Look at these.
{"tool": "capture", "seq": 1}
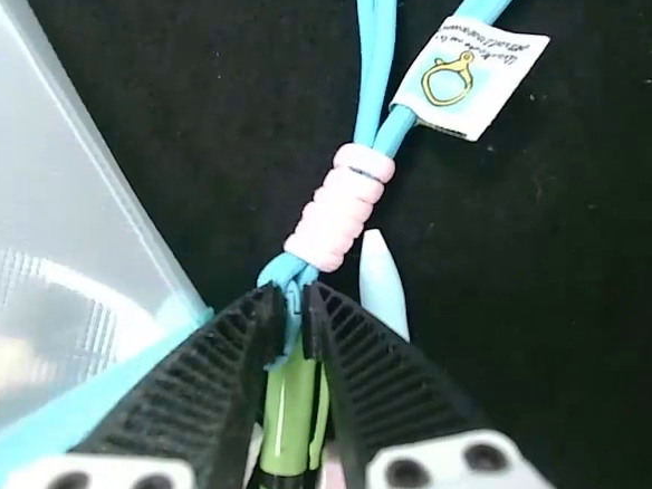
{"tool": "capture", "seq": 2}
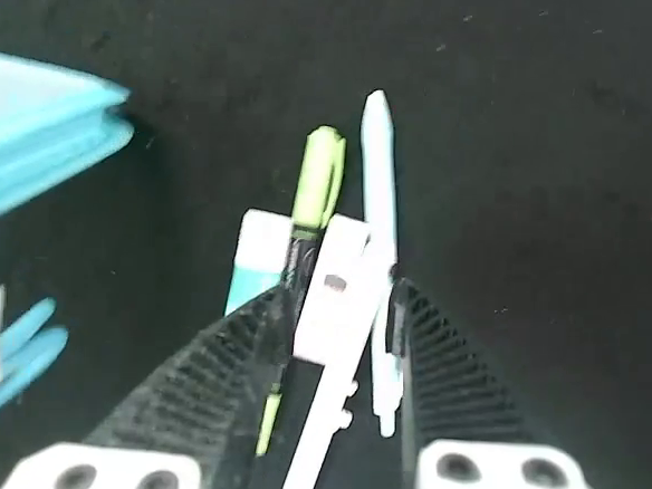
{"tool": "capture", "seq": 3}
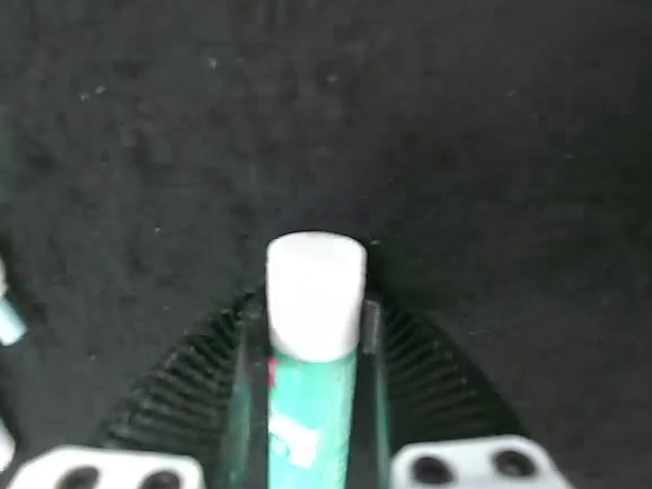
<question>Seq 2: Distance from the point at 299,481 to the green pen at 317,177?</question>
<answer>133mm</answer>
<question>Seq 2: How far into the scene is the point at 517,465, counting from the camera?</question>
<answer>78mm</answer>
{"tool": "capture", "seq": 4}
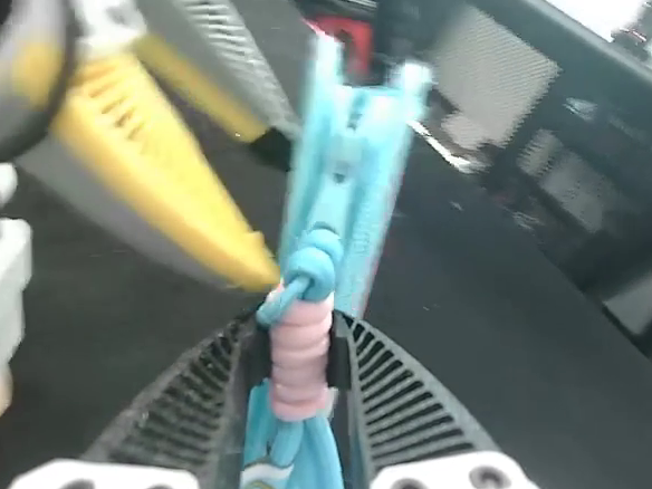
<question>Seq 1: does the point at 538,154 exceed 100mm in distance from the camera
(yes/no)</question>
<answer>yes</answer>
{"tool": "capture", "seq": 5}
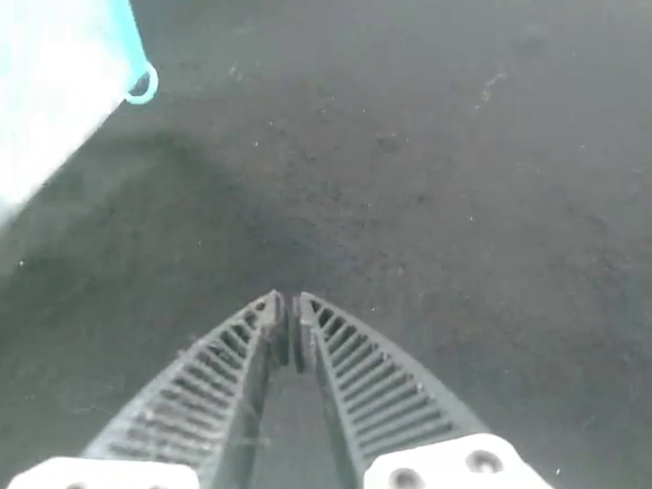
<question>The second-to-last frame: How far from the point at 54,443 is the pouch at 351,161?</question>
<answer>213mm</answer>
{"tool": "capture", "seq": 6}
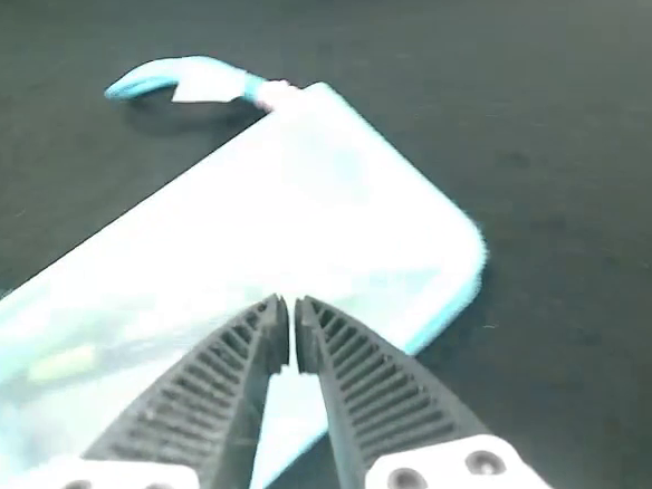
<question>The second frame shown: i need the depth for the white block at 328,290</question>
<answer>211mm</answer>
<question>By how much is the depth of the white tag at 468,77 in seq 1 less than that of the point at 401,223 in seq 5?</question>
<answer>124mm</answer>
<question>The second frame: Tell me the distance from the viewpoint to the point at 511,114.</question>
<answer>221mm</answer>
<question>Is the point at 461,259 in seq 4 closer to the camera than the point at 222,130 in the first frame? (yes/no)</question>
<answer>no</answer>
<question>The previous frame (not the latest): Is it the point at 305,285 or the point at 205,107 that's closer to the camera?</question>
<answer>the point at 305,285</answer>
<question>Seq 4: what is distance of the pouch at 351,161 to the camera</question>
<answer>129mm</answer>
